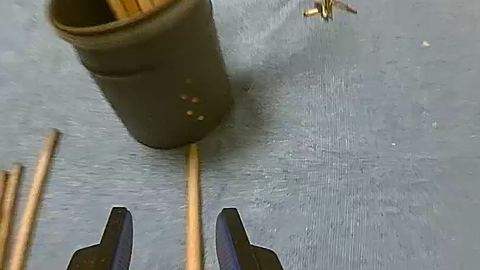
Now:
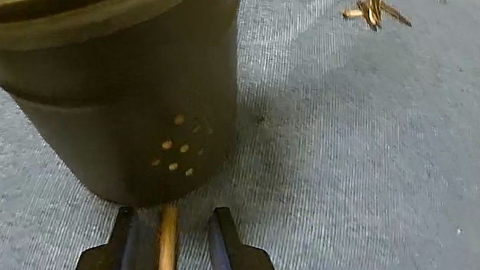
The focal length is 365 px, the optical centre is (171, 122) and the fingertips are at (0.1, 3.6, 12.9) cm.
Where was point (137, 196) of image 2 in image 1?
[172, 138]
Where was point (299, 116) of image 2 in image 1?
[272, 84]
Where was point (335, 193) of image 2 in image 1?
[298, 127]
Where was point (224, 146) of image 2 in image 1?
[221, 103]
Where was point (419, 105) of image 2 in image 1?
[361, 66]
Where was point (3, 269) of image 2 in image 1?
[87, 202]
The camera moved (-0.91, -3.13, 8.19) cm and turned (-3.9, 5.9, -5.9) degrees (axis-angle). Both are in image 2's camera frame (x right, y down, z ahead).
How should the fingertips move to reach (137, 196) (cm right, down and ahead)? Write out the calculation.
Same point in image 1: (172, 138)
Lens distortion: small
With the camera's turn undone = (172, 138) rotated by (3.9, -5.9, 5.9) degrees = (134, 111)
Shift in y = 111 - 196 = -85 px
Pixels from centre = 111 - 122 = -11 px
Depth = (focal length * move down - pixels from centre * move ahead) / shift = (365 * (-3.13) - (-11) * 8.19) / (-85) = (-1142.45 - (-90.09)) / (-85) = -1052.36 / (-85) = 12.4 cm
Right of the camera = (x - centre x) * depth / focal length = (137 - 171) * 12.4 / 365 = -1.2 cm
Down from the camera = (y - centre y) * depth / focal length = (196 - 122) * 12.4 / 365 = 2.5 cm
Offset = (right, down, depth) - fingertips = (-1.2, 2.5, 12.4) - (0.1, 3.6, 12.9) = (-1.3, -1.1, -0.5) cm
Between the fingers? maybe
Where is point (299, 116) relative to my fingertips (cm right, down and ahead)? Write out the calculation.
Same point in image 1: (272, 84)
Lens distortion: small
With the camera's turn undone = (272, 84) rotated by (3.9, -5.9, 5.9) degrees = (238, 68)
Shift in x = 238 - 299 = -61 px
Pixels from centre = 238 - 171 = 67 px
Depth = (focal length * move right - pixels from centre * move ahead) / shift = (365 * (-0.91) - 67 * 8.19) / (-61) = (-332.15 - 548.73) / (-61) = -880.88 / (-61) = 14.4 cm
Right of the camera ≈ 5.3 cm
Down from the camera ≈ -0.3 cm
Offset = (right, down, depth) - fingertips = (5.3, -0.3, 14.4) - (0.1, 3.6, 12.9) = (5.2, -3.9, 1.5) cm
Between the fingers? no
